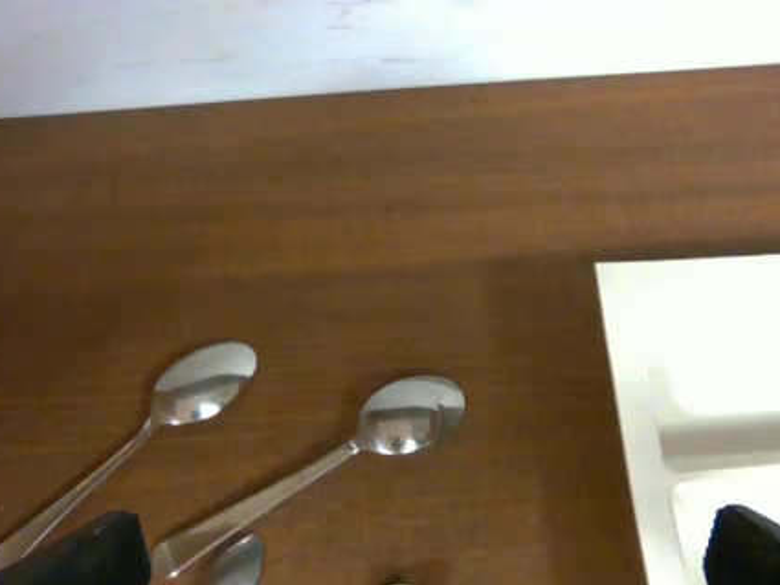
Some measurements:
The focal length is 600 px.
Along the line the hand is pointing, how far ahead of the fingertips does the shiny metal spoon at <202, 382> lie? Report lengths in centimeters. 22.4
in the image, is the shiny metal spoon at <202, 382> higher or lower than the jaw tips higher
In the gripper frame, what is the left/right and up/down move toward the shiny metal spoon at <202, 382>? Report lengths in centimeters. left by 13.2, then down by 10.5
